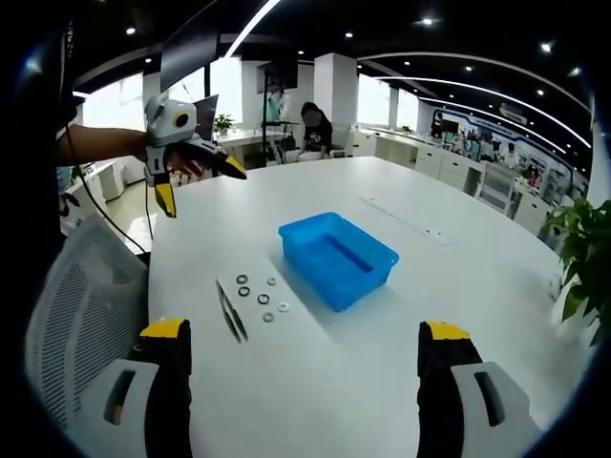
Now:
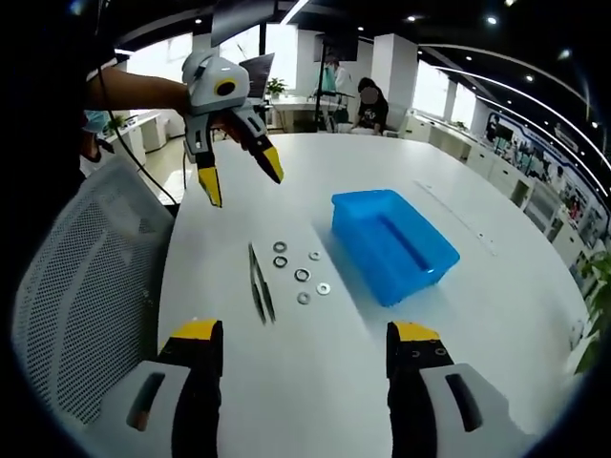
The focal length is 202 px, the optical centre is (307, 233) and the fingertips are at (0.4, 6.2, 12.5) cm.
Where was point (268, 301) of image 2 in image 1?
[239, 324]
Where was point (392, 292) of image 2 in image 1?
[342, 299]
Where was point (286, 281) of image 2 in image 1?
[252, 305]
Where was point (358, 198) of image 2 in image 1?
[302, 226]
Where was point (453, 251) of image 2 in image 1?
[393, 253]
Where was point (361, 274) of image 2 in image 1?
[314, 289]
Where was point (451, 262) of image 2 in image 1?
[392, 263]
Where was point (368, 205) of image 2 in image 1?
[311, 230]
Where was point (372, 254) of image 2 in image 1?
[319, 271]
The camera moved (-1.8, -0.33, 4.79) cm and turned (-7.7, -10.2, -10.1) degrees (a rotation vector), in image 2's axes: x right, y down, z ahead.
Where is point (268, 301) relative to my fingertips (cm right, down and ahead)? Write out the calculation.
Match in image 1: (239, 324)
Lens distortion: too large to triangulate
Estimated depth ~ 21.1 cm
Right of the camera ~ -4.3 cm
Down from the camera ~ 7.5 cm
From the fingertips = (right, down, depth) - fingertips = (-4.3, 7.5, 21.1) - (0.4, 6.2, 12.5) = (-4.7, 1.3, 8.6) cm
Between the fingers? no
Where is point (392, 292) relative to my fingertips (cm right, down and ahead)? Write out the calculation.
Match in image 1: (342, 299)
Lens distortion: too large to triangulate
Estimated depth ~ 18.8 cm
Right of the camera ~ 8.7 cm
Down from the camera ~ 6.1 cm
From the fingertips = (right, down, depth) - fingertips = (8.7, 6.1, 18.8) - (0.4, 6.2, 12.5) = (8.3, -0.1, 6.3) cm
Between the fingers? no
